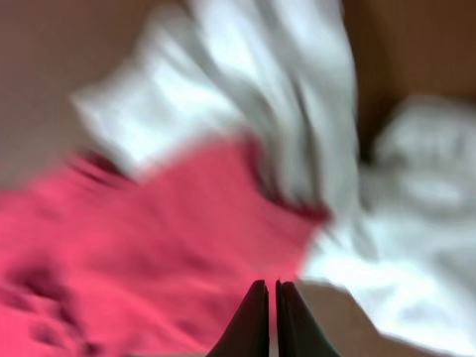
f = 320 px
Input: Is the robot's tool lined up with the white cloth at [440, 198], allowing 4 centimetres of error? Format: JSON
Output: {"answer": false}
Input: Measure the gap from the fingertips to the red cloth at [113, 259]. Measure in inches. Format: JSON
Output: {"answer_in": 6.5}
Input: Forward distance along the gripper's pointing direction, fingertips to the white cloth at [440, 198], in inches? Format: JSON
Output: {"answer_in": 2.7}
